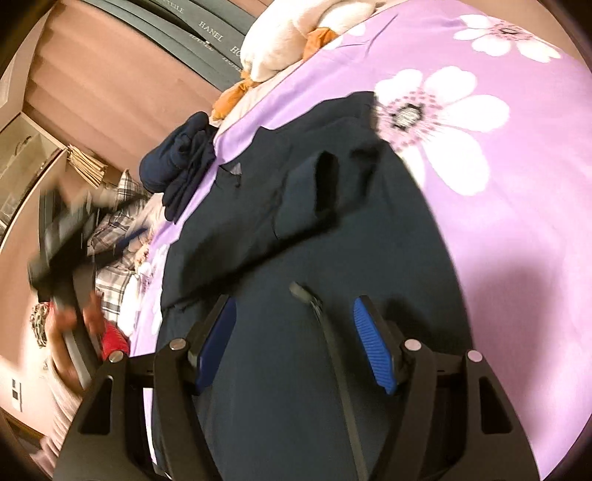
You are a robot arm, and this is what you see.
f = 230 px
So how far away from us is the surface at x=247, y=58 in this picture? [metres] Approx. 0.517 metres
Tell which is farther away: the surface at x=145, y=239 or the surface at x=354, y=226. The surface at x=145, y=239
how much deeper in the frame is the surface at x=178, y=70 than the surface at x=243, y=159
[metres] Approx. 0.395 metres
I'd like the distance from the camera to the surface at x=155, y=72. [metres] Approx. 0.811 metres
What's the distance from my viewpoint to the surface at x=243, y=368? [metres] Approx. 0.194 metres
